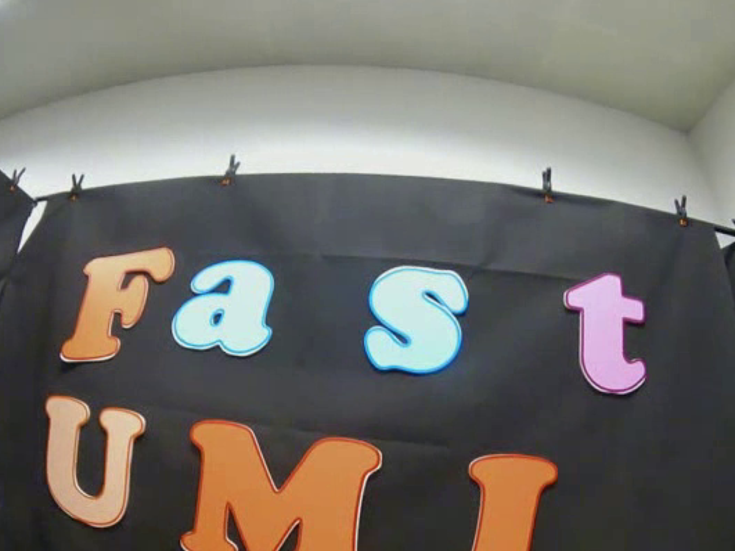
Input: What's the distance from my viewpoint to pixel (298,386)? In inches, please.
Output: 30 in
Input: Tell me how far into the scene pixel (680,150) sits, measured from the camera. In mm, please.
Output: 2018 mm
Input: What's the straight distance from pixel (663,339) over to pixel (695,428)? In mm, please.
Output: 226 mm
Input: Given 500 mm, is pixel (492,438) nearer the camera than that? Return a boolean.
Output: false
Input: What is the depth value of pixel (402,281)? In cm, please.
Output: 86 cm
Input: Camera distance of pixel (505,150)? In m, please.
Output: 1.99 m
